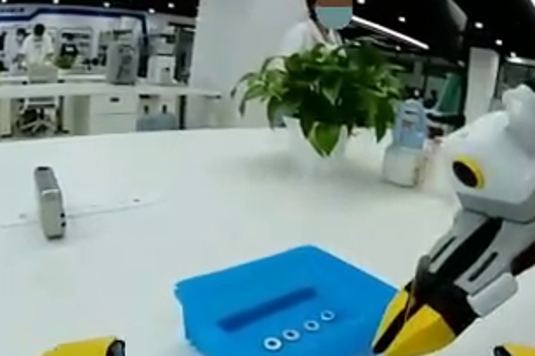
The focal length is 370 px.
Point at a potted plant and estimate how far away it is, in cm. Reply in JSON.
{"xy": [330, 92], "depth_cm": 73.7}
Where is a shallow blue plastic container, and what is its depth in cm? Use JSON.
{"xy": [277, 322], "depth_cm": 33.0}
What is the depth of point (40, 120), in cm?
368.3
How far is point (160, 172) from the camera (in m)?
0.72
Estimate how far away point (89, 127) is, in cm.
228.7
